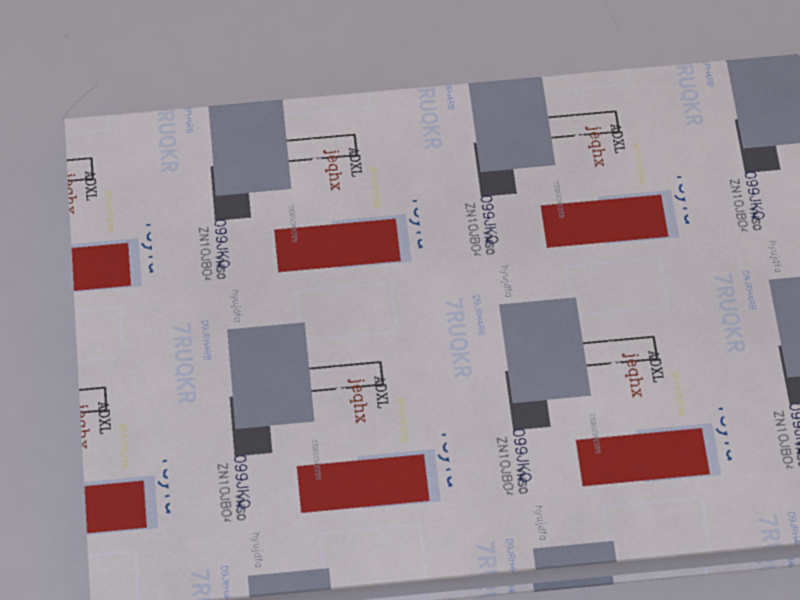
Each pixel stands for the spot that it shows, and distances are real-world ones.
pixel column 268, row 313 ↔ pixel column 591, row 375 distance	7 cm.
camera-to-pixel column 268, row 313 distance	63 cm.
measured distance pixel column 365, row 408 to pixel column 630, row 450	6 cm.
3D dist pixel column 590, row 554 to pixel column 609, row 213	8 cm.
viewer distance to pixel column 219, row 464	61 cm.
pixel column 630, row 450 depth estimate	61 cm.
